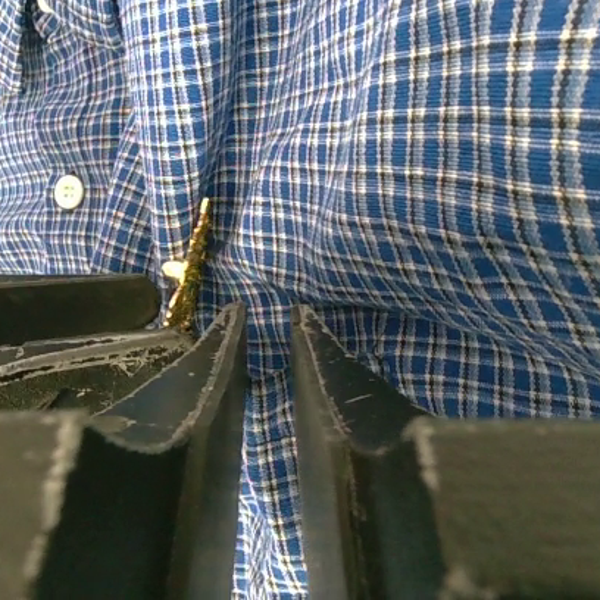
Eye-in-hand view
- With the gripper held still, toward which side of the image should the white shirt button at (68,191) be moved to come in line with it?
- right
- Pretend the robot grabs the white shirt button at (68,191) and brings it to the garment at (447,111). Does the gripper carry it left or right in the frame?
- right
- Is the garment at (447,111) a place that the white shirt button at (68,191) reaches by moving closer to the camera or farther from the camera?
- closer
